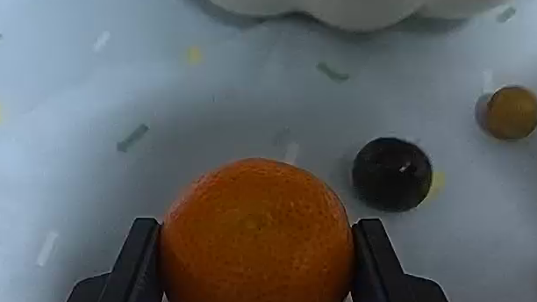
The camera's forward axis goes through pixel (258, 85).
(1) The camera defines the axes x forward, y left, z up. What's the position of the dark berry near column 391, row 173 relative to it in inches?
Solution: [7.0, -1.8, -1.0]
